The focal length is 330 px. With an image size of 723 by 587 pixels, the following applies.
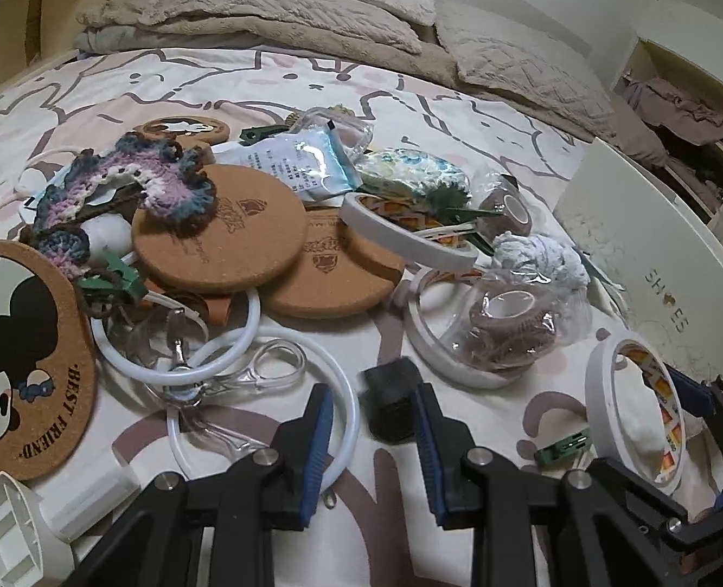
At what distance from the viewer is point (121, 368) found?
104 millimetres

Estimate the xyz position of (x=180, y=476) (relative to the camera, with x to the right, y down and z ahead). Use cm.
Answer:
(-4.6, 4.5, 6.5)

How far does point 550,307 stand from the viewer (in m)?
0.15

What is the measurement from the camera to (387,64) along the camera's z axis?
0.62m

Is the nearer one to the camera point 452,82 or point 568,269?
point 568,269

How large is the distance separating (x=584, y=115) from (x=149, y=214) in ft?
3.71

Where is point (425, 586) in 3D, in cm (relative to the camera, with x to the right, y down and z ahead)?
(2.5, 11.7, 9.3)

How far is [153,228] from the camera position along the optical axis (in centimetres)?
13.8

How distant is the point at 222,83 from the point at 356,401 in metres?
0.47

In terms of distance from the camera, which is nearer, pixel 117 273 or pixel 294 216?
pixel 117 273

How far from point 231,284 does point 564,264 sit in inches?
8.13

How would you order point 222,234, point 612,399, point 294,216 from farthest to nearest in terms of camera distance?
point 294,216 → point 222,234 → point 612,399

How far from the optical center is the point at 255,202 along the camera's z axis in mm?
171

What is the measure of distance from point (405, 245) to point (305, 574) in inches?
6.10

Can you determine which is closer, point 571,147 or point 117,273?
point 117,273

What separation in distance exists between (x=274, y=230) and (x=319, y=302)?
0.04 meters

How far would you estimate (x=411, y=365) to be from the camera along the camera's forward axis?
0.480 feet

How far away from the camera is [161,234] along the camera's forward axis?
0.14m

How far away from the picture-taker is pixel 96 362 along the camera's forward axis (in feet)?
0.39

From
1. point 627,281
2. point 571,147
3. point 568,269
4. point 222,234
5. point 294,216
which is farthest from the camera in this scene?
point 571,147

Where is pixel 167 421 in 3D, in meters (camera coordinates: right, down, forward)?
(-0.082, 0.052, 0.115)

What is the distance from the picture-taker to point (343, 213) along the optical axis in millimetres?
182

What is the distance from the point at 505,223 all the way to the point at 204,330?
0.22 metres
